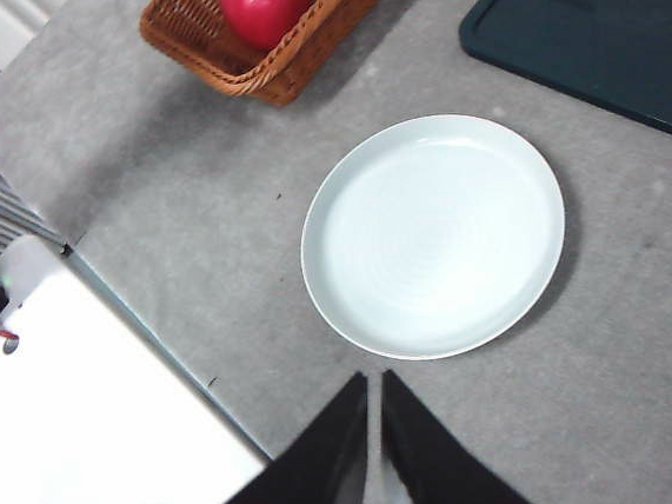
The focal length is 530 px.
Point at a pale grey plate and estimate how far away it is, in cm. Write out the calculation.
Pixel: (433, 233)
Endpoints: (338, 332), (528, 142)
Span in pixels = sqrt((528 - 338)**2 + (332 - 142)**2) = 269 px
Actual span ~ 18.4 cm
Distance from the camera = focal length * actual span / span in pixels = 530 * 18.4 / 269 = 36.3 cm
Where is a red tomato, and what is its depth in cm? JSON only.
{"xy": [261, 8], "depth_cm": 45.6}
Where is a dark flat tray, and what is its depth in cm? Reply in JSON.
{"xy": [621, 51], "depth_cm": 38.3}
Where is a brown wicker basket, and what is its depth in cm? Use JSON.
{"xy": [279, 67], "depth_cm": 42.0}
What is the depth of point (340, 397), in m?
0.107
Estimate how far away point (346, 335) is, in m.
0.357
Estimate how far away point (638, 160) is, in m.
0.352
